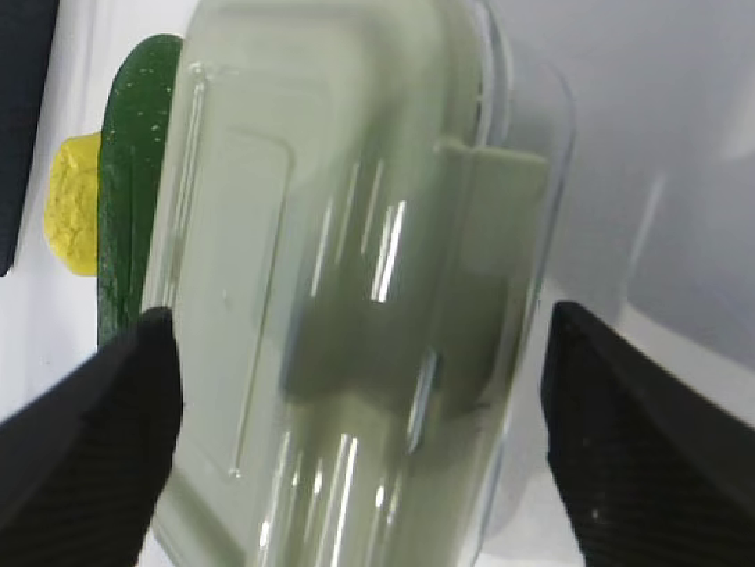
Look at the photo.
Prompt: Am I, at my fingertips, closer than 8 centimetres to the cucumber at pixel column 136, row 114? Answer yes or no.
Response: No.

